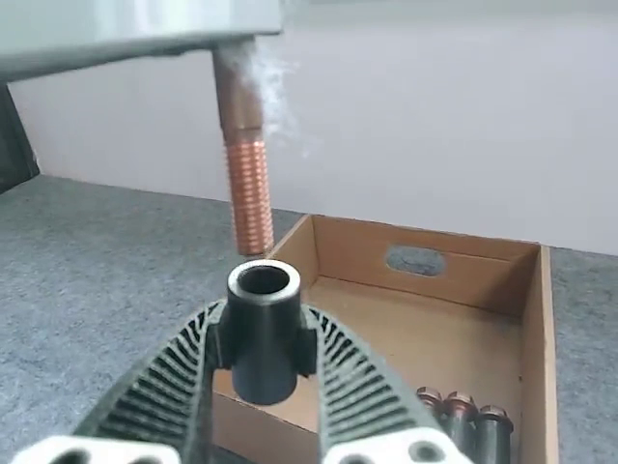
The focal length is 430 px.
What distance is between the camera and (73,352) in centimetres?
35.8

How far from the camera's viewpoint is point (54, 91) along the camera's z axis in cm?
61.8

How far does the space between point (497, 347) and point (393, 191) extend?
202 mm

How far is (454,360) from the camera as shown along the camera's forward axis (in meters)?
0.31

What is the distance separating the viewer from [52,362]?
13.75 inches

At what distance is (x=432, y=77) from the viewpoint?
39.4 centimetres

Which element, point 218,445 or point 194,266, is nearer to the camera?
point 218,445

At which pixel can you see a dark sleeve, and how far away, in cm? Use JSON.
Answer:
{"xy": [262, 328], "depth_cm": 10.8}

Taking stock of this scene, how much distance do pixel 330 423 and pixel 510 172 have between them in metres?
0.38

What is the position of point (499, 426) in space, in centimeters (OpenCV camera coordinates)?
(10.3, 10.9, 24.5)

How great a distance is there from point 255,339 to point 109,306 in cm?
35.1

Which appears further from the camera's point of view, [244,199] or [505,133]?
[505,133]

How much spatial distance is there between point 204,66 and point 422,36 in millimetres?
245

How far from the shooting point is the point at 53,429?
11.45 inches

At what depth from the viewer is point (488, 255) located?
332 millimetres

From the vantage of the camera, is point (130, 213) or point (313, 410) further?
point (130, 213)

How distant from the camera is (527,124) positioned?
1.243 feet

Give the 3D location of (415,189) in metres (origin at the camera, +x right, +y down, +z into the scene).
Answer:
(0.104, -0.044, 0.454)
